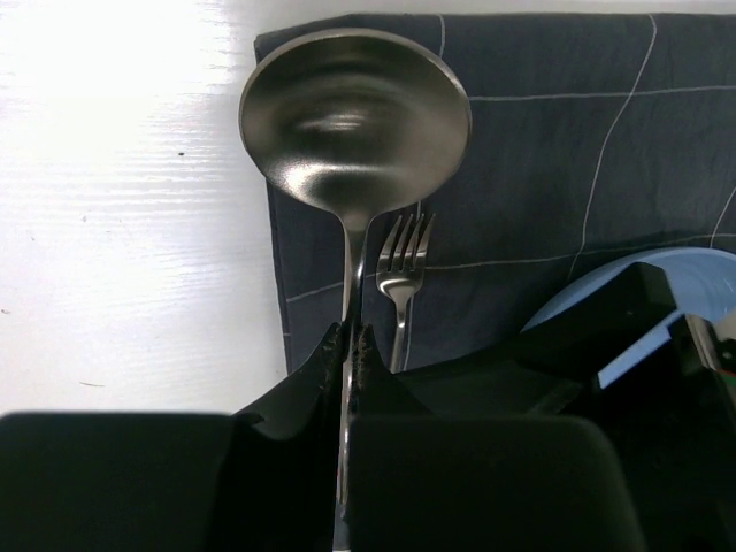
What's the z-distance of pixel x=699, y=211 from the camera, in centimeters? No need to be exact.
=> roughly 26 centimeters
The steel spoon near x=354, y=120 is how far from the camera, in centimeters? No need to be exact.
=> roughly 14 centimeters
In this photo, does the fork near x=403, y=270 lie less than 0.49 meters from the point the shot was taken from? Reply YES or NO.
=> YES
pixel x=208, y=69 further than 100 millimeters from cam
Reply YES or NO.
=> YES
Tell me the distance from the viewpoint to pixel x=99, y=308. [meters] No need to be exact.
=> roughly 0.22 meters
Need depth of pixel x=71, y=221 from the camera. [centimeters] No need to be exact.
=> roughly 20 centimeters
